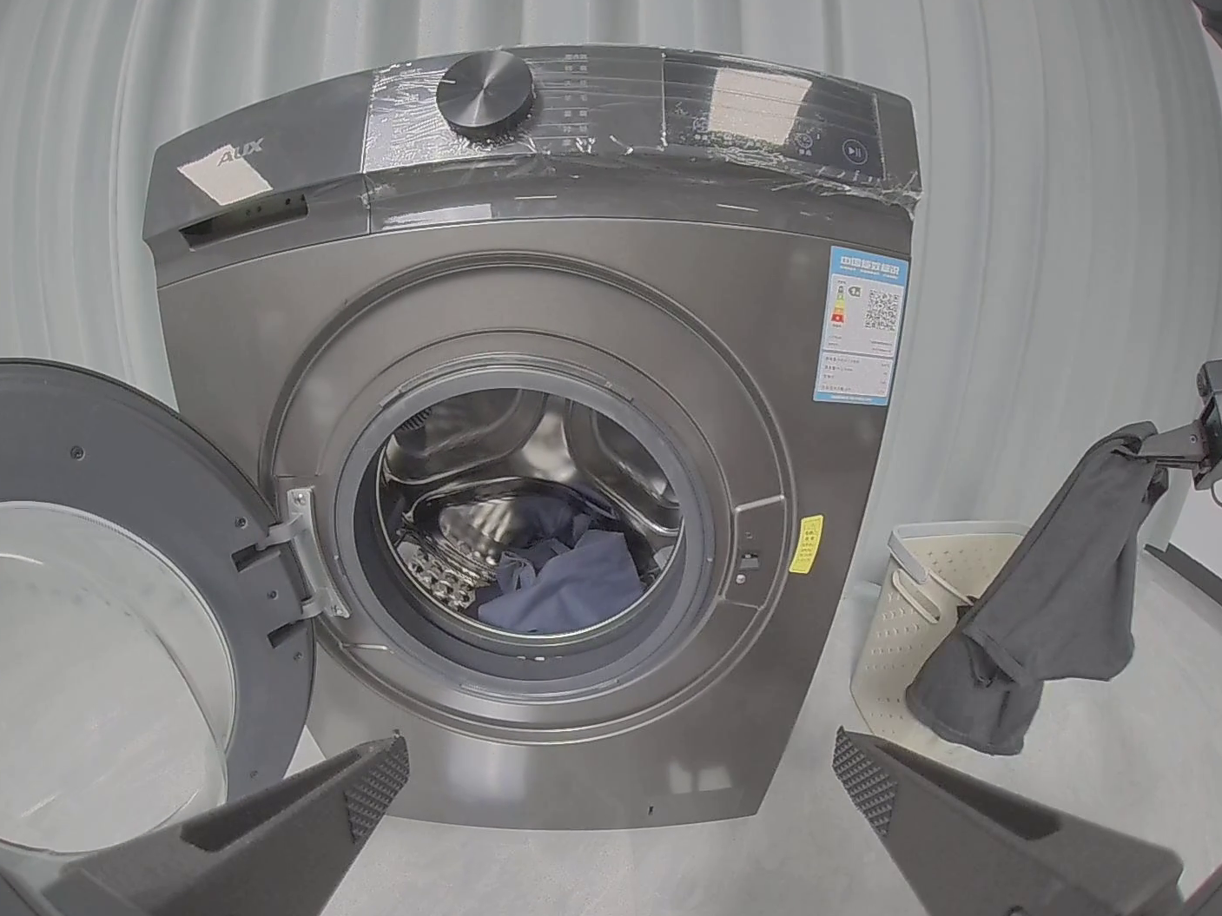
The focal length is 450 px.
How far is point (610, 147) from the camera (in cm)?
22.2
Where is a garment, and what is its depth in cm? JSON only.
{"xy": [991, 676], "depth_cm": 44.5}
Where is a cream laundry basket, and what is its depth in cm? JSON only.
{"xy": [945, 560], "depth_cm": 70.0}
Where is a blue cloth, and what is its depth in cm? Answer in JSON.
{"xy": [586, 583], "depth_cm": 56.0}
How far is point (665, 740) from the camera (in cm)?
46.4
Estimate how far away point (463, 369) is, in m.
0.295
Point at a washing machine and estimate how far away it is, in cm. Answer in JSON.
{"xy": [534, 343], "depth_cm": 29.4}
